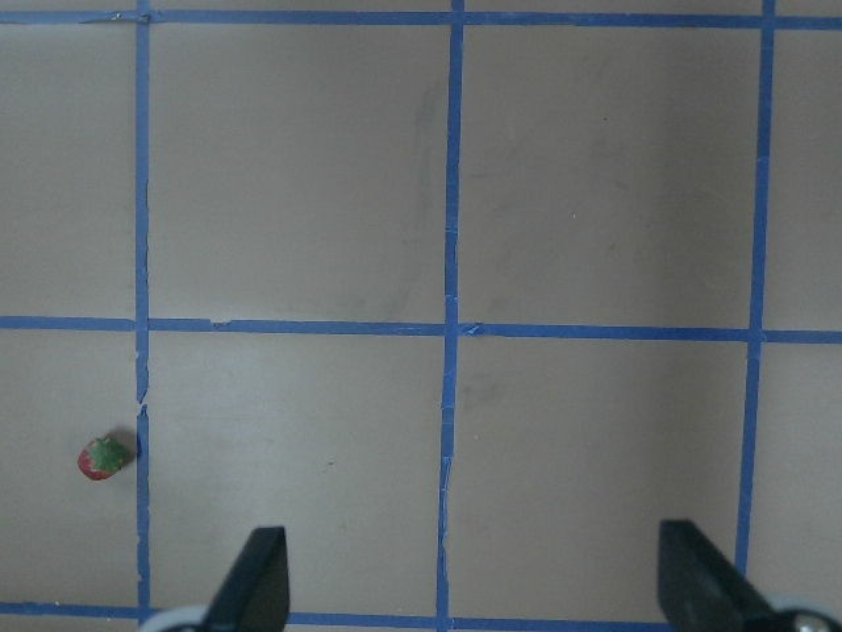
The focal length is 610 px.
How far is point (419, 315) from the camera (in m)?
0.477
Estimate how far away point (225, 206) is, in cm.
47.4
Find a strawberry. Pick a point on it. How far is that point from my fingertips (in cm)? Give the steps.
Where the fingertips would meet: at (469, 538), depth ≈ 16.0 cm
Strawberry: at (103, 457), depth ≈ 46.0 cm
Ahead = object depth - fingertip depth = 46.0 - 16.0 = 30.0 cm
Right of the fingertips ≈ -25.3 cm
Down from the fingertips ≈ 4.7 cm
Distance = √(ahead² + right² + down²) = √(30.0² + (-25.3)² + 4.7²) = 39.5 cm
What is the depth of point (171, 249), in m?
0.477
